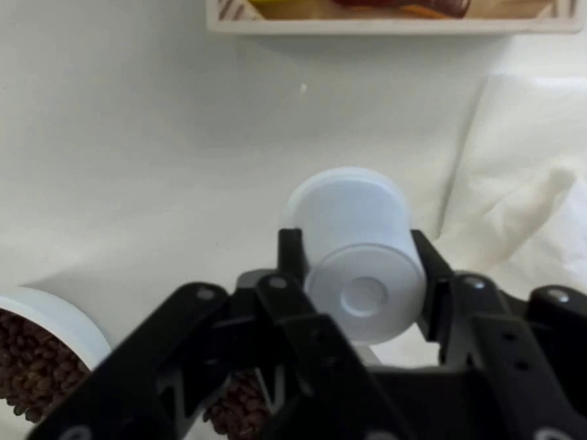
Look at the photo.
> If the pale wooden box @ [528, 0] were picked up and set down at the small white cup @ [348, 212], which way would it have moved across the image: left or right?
left
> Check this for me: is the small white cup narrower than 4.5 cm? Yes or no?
Yes.
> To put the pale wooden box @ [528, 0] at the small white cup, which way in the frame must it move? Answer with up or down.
down
